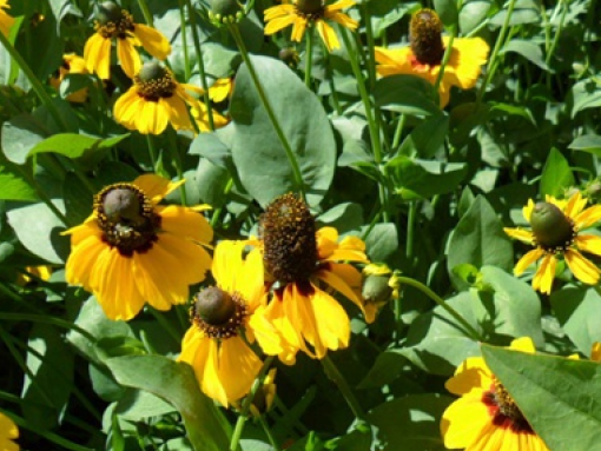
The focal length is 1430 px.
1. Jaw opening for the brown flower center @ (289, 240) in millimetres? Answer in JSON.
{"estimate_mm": 17}
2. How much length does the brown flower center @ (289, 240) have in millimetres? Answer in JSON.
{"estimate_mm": 29}
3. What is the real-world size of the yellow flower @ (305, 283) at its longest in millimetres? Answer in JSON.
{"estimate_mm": 51}
